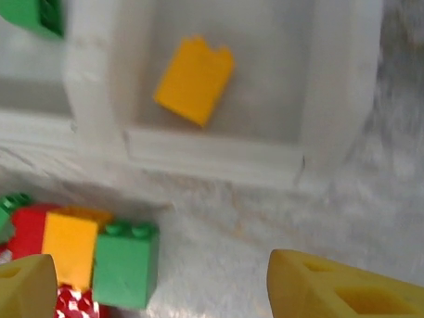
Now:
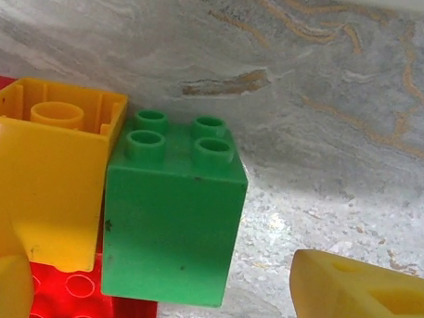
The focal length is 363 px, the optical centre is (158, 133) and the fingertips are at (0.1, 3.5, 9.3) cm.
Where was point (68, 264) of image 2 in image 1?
[79, 283]
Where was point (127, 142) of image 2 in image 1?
[106, 228]
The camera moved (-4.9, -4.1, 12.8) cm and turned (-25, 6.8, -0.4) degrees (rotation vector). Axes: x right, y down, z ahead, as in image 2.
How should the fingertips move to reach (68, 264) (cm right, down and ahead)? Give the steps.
Same point in image 1: (79, 283)
Lens distortion: small
Without the rotation = (79, 283) rotated by (25, -6.8, 0.4) degrees = (39, 118)
Parallax in y = 118 − 264 = -146 px
Pixels from centre = 118 − 133 = -15 px
Depth = (focal length × move down − pixels from centre × move ahead) ÷ parallax = (363 × (-4.1) − (-15) × 12.8) ÷ (-146) = (-1488.3 − (-192)) ÷ (-146) = -1296.3 ÷ (-146) = 8.9 cm
Right of the camera = (x − centre x) × depth ÷ focal length = (68 − 158) × 8.9 ÷ 363 = -2.2 cm
Down from the camera = (y − centre y) × depth ÷ focal length = (264 − 133) × 8.9 ÷ 363 = 3.2 cm
From the fingertips = (right, down, depth) − fingertips = (-2.2, 3.2, 8.9) − (0.1, 3.5, 9.3) = (-2.3, -0.3, -0.4) cm
Would the fingertips close on that exact spot? maybe
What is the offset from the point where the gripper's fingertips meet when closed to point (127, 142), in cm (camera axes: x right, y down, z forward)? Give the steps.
Same point in image 1: (106, 228)
Lens distortion: small
Without the rotation = (106, 228) rotated by (25, -6.8, 0.4) degrees = (62, 66)
Parallax in y = 66 − 142 = -76 px
Pixels from centre = 66 − 133 = -67 px
Depth = (focal length × move down − pixels from centre × move ahead) ÷ parallax = (363 × (-4.1) − (-67) × 12.8) ÷ (-76) = (-1488.3 − (-857.6)) ÷ (-76) = -630.7 ÷ (-76) = 8.3 cm
Right of the camera = (x − centre x) × depth ÷ focal length = (127 − 158) × 8.3 ÷ 363 = -0.7 cm
Down from the camera = (y − centre y) × depth ÷ focal length = (142 − 133) × 8.3 ÷ 363 = 0.2 cm
From the fingertips = (right, down, depth) − fingertips = (-0.7, 0.2, 8.3) − (0.1, 3.5, 9.3) = (-0.8, -3.3, -1.0) cm
Would the fingertips close on that exact spot? no
